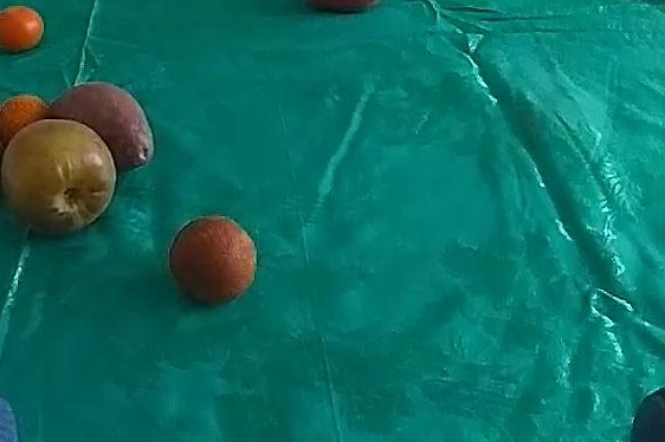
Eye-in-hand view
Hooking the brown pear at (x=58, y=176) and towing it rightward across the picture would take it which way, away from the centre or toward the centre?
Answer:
Toward the centre
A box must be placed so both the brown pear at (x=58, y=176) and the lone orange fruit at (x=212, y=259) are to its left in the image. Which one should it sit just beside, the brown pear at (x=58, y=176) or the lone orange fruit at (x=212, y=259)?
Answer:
The lone orange fruit
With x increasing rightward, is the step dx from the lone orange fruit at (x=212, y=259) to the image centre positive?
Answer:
Yes
